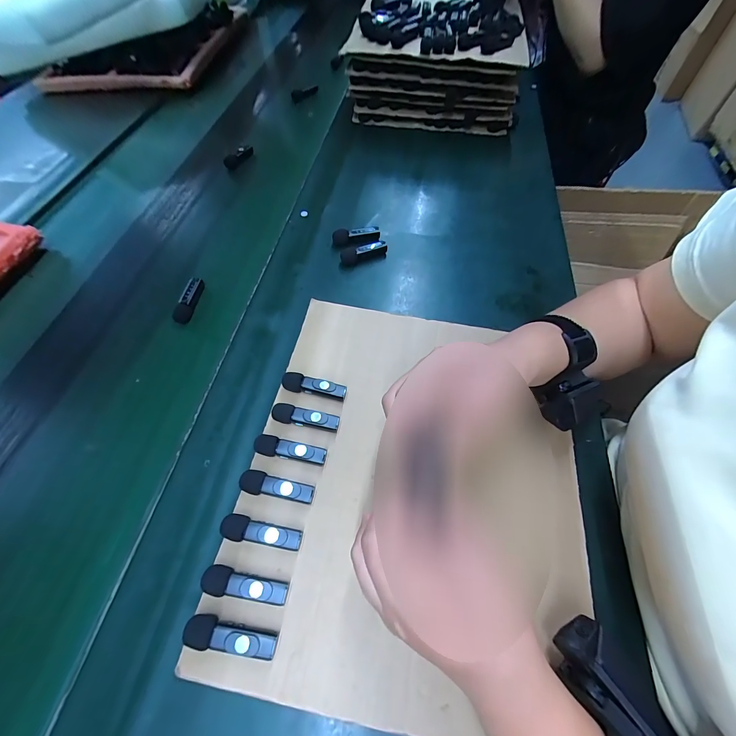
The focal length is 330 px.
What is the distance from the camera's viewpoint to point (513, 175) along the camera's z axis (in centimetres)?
56.0

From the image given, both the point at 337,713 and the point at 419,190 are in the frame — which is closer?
the point at 337,713

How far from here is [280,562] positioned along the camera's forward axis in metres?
0.26

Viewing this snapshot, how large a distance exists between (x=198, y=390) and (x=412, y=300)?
10.80 inches

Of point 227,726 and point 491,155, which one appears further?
point 491,155

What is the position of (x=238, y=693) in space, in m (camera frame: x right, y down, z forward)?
(-0.089, 0.224, 0.224)

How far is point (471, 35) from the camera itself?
519mm

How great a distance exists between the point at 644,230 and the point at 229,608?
91.7 centimetres

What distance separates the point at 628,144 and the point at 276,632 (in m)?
1.14

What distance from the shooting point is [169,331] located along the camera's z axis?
0.40m

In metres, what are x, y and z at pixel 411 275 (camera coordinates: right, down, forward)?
(0.057, -0.122, 0.431)

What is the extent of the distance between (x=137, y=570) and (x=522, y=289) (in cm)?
49.6

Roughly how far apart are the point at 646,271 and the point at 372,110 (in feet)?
1.80

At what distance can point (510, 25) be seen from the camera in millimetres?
528

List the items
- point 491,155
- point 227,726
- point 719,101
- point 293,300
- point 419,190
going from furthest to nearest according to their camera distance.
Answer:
point 719,101 > point 491,155 > point 419,190 > point 293,300 > point 227,726

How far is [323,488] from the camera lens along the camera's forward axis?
0.29 metres

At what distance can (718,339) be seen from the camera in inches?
8.21

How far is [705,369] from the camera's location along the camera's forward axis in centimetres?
21.0

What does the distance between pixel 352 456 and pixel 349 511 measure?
0.05 meters

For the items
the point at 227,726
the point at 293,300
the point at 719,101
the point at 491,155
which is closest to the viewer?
the point at 227,726

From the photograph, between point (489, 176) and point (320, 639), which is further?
point (489, 176)

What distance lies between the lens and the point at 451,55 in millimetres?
516

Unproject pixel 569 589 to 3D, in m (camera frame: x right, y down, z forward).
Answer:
(0.162, 0.178, 0.261)
